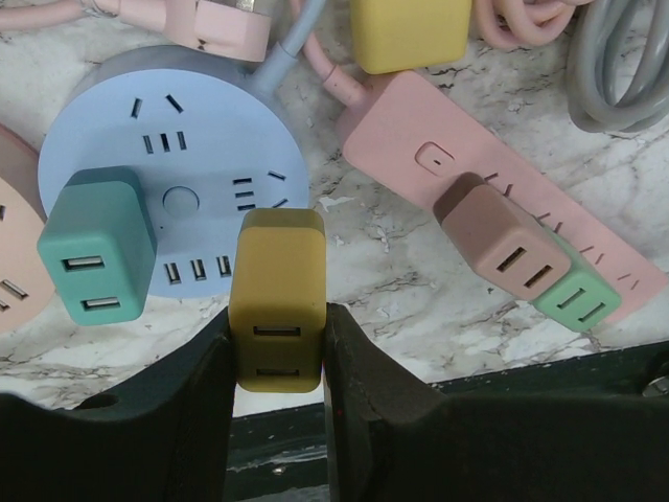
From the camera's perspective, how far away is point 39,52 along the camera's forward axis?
165 mm

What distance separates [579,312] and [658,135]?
0.116m

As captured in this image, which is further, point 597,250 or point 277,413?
point 277,413

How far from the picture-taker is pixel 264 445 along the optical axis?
361 mm

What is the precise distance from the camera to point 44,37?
16.2cm

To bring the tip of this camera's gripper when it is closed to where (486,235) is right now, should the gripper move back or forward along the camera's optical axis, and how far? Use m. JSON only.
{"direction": "forward", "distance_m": 0.029}

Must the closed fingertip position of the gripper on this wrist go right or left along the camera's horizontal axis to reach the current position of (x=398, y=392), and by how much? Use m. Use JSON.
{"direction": "right", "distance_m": 0.028}

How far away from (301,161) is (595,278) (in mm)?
132

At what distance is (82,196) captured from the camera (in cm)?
15.1

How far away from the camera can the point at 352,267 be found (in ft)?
0.863

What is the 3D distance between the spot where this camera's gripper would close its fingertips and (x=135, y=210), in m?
0.066

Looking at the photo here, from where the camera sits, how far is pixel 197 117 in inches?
6.45

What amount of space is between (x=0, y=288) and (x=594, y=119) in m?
0.266

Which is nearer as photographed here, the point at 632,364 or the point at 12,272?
the point at 12,272

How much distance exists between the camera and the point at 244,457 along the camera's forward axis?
0.364m

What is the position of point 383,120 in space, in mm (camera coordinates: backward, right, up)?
(-181, 19, 51)

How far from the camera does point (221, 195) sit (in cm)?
18.5

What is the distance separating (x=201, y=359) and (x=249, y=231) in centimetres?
5.2

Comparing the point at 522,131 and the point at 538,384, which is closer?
the point at 522,131

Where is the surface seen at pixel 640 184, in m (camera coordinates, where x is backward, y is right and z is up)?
(-0.267, 0.173, 0.038)

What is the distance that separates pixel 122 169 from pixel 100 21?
5.5cm

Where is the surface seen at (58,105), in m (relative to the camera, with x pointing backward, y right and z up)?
(-0.177, -0.113, 0.060)

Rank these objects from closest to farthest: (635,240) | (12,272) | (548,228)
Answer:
(12,272), (548,228), (635,240)

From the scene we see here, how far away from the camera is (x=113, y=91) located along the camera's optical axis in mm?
152

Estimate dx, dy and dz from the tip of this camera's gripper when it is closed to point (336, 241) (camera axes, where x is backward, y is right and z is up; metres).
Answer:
(-0.101, 0.018, 0.026)

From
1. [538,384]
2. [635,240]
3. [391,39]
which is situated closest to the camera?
[391,39]

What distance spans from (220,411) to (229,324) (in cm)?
3.2
